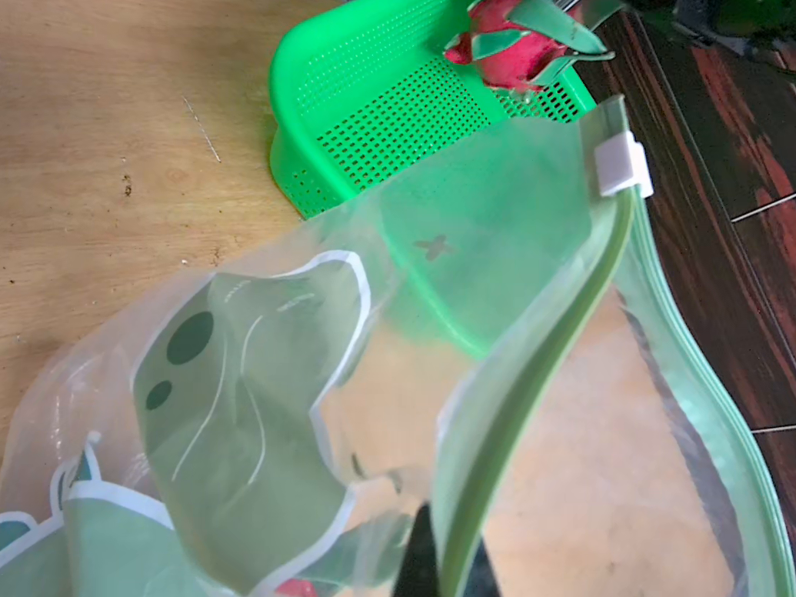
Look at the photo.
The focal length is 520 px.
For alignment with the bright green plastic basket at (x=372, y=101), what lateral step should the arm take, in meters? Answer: Roughly 0.057 meters left.
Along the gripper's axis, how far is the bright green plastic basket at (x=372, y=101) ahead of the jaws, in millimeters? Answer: Around 426 millimeters to go.
